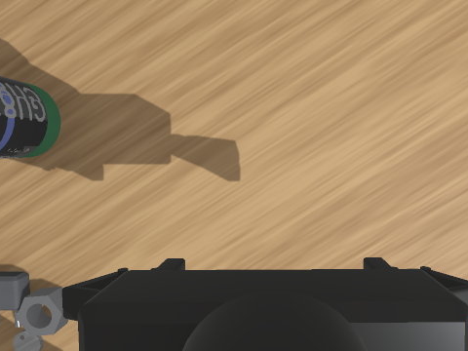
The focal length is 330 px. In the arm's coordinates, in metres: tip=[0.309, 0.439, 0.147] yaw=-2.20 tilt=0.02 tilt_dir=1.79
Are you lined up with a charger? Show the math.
Charger: pixel (3, 293)
Spot straight below the gripper: (275, 226)
Gap right in the picture: about -0.214 m
Gap up in the picture: about -0.051 m
Picture right, in the arm's axes = (cos(yaw), sin(yaw)) = (cos(-2.20), sin(-2.20)) = (-0.589, -0.808)
Picture up, in the arm's axes = (-sin(yaw), cos(yaw)) = (0.808, -0.589)
Move = gap right * picture right + gap up * picture up = -0.214 * (-0.589, -0.808) + (-0.051) * (0.808, -0.589) = (0.085, 0.203) m
New position = tip + move = (0.309, 0.439) + (0.085, 0.203) = (0.394, 0.642) m
Distance to move = sqrt(0.085^2 + 0.203^2) = 0.220 m
Lined up (within 0.02 m)? 0.220 >= 0.02, so no
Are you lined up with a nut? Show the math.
Nut: pixel (38, 316)
Spot straight below the gripper: (275, 226)
Gap right in the picture: about -0.194 m
Gap up in the picture: about -0.073 m
Picture right, in the arm's axes = (cos(yaw), sin(yaw)) = (cos(-2.20), sin(-2.20)) = (-0.589, -0.808)
Picture up, in the arm's axes = (-sin(yaw), cos(yaw)) = (0.808, -0.589)
Move = gap right * picture right + gap up * picture up = -0.194 * (-0.589, -0.808) + (-0.073) * (0.808, -0.589) = (0.055, 0.200) m
New position = tip + move = (0.309, 0.439) + (0.055, 0.200) = (0.364, 0.639) m
Distance to move = sqrt(0.055^2 + 0.200^2) = 0.207 m
Lined up (within 0.02 m)? 0.207 >= 0.02, so no
